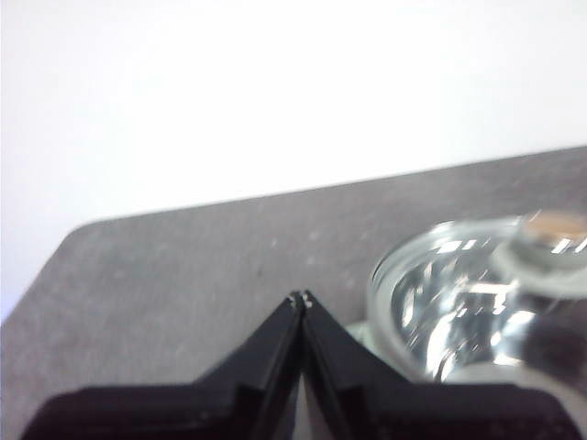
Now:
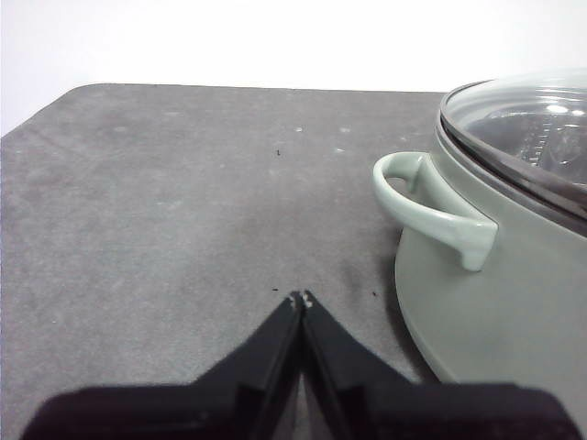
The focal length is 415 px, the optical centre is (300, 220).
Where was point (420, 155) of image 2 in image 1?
[357, 324]
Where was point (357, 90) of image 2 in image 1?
[320, 186]
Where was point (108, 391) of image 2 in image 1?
on the gripper
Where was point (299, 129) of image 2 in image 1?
[274, 242]
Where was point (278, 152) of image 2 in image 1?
[259, 272]
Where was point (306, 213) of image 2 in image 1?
hidden
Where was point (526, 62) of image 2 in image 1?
[461, 137]
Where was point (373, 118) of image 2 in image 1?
[337, 218]
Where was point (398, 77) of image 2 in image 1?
[353, 169]
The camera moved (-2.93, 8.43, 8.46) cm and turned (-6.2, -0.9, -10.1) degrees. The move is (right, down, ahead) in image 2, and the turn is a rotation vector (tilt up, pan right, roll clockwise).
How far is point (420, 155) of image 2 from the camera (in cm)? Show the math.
Match in image 1: (357, 324)
Lens distortion: small
Corrected for the turn = (357, 324) rotated by (6.2, 0.9, 10.1) degrees = (347, 286)
Parallax in y = 286 - 155 = 131 px
Pixels from centre = 286 - 220 = 66 px
Depth = (focal length * move down - pixels from centre * move ahead) / parallax = (415 * 8.43 - 66 * 8.46) / 131 = (3498.45 - 558.36) / 131 = 2940.09 / 131 = 22.4 cm
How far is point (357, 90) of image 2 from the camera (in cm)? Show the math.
Match in image 1: (320, 186)
Lens distortion: small
Corrected for the turn = (320, 186) rotated by (6.2, 0.9, 10.1) degrees = (337, 145)
Parallax in y = 145 - 90 = 55 px
Pixels from centre = 145 - 220 = -75 px
Depth = (focal length * move down - pixels from centre * move ahead) / parallax = (415 * 8.43 - (-75) * 8.46) / 55 = (3498.45 - (-634.5)) / 55 = 4132.95 / 55 = 75.1 cm
